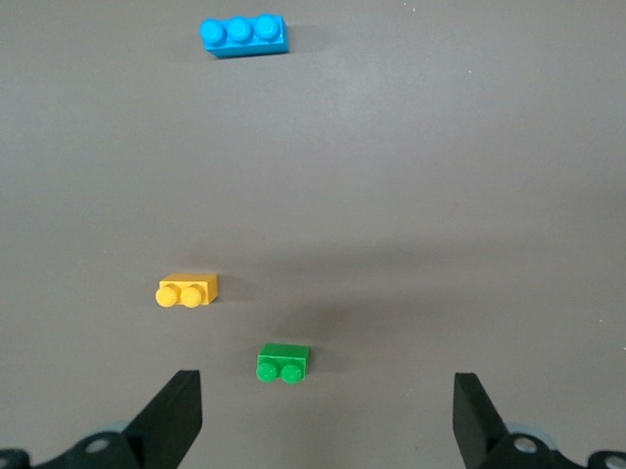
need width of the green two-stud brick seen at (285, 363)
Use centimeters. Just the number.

6.5

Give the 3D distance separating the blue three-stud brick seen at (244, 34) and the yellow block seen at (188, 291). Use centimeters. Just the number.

31.8

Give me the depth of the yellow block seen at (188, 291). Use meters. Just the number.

0.536

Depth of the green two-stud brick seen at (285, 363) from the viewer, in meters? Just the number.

0.554

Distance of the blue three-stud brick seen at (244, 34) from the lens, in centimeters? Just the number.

48.9

